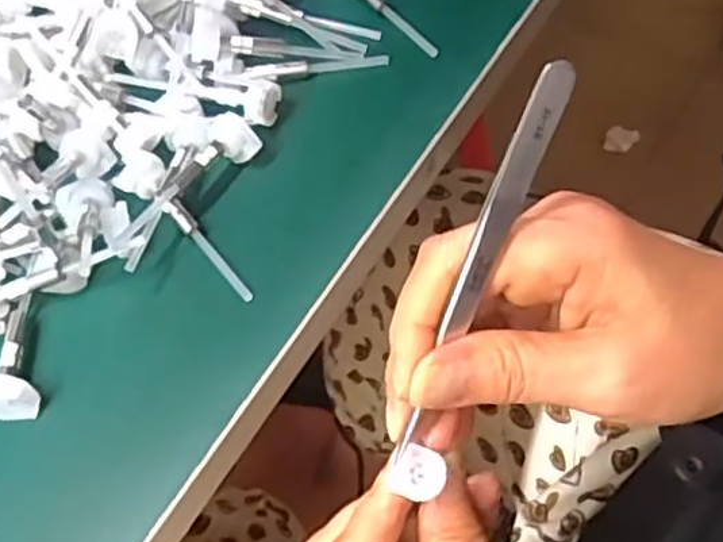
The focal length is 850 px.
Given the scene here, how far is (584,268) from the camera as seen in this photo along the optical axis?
0.777 ft

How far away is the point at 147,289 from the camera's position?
0.305 metres

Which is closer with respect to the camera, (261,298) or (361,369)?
(261,298)

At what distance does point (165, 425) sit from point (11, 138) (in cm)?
12.9

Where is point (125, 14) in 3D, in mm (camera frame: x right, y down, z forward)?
(-91, -99, 331)

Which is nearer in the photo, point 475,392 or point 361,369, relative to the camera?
point 475,392

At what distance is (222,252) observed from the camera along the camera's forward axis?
0.304 metres

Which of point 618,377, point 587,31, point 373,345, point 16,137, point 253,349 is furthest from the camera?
point 587,31

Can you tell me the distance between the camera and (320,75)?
1.114 feet

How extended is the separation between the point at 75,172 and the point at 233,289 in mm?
80

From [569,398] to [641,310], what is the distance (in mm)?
32

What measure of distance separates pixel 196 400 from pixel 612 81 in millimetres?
1090

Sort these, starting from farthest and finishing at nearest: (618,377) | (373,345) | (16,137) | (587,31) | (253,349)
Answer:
(587,31)
(373,345)
(16,137)
(253,349)
(618,377)

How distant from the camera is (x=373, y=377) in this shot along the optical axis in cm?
65.4

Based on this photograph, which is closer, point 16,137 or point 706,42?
point 16,137

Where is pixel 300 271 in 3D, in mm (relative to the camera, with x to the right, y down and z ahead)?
(-21, 0, 300)

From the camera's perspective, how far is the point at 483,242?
0.236m

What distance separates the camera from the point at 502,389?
9.66 inches

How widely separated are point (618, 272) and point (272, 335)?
0.387 feet

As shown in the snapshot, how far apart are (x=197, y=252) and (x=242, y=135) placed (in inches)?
1.82

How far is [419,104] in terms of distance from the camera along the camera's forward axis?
0.334 metres

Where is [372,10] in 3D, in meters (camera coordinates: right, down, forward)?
(0.005, -0.108, 0.350)

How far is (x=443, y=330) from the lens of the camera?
0.808 feet
